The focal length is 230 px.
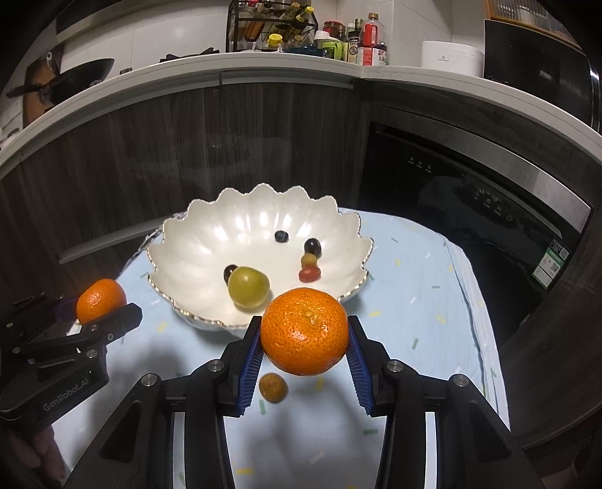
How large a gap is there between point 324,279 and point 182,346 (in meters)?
0.20

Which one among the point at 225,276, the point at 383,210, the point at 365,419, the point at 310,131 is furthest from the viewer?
the point at 383,210

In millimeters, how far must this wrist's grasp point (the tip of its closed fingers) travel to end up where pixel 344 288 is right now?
137

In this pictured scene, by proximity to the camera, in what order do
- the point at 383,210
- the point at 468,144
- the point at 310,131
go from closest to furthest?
the point at 468,144
the point at 310,131
the point at 383,210

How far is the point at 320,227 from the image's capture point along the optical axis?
0.36m

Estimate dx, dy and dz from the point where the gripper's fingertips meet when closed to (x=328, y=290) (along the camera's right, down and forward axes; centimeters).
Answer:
(2.9, 0.2, 15.1)

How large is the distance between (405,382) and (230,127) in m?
0.57

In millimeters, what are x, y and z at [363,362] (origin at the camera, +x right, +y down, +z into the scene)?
(21, 37, 75)

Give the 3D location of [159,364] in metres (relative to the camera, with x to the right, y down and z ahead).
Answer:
(-0.158, 0.115, 0.199)

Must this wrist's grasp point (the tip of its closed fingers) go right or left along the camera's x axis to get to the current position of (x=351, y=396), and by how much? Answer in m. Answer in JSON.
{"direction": "right", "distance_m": 0.045}

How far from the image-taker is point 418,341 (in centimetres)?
23.6

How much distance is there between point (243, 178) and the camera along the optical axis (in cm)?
56.1

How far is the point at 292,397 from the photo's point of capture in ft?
0.63

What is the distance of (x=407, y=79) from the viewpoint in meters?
0.36

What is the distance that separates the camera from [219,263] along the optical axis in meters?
0.32

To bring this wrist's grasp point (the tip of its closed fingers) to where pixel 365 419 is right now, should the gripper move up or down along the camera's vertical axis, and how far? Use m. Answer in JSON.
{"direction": "down", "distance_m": 0.112}

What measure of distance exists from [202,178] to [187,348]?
43.5cm

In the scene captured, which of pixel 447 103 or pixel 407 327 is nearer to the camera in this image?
pixel 407 327

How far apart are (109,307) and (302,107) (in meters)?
0.58

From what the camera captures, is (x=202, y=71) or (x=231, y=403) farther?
(x=202, y=71)

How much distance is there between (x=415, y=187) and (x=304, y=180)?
310 mm

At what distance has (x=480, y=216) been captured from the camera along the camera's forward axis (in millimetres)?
357

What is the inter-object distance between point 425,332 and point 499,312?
283mm

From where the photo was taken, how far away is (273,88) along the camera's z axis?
438 mm

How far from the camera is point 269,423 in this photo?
6.65 inches

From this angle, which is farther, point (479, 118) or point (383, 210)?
point (383, 210)

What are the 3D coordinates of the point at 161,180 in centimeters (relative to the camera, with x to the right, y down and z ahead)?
(-34.2, -19.0, 46.3)
